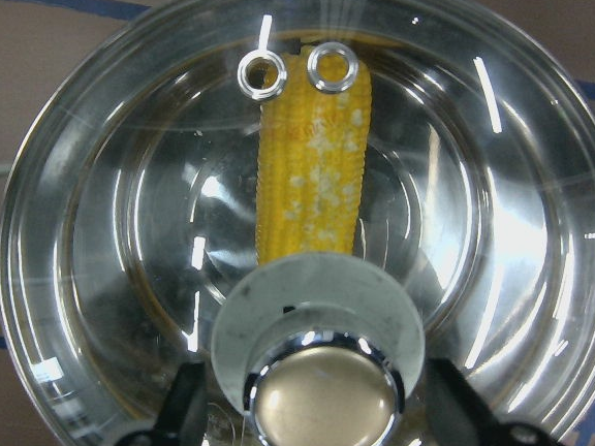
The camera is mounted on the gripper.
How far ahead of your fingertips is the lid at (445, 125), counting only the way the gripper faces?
3.5 in.
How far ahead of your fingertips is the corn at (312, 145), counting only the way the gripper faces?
2.4 in.
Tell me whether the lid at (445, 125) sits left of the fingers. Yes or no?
No.
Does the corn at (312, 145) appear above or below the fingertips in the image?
Above.
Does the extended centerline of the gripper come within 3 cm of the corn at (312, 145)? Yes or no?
No.
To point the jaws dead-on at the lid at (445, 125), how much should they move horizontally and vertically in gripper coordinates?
Right 2.8 in, up 3.6 in.
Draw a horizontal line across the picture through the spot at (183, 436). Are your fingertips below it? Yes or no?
No.
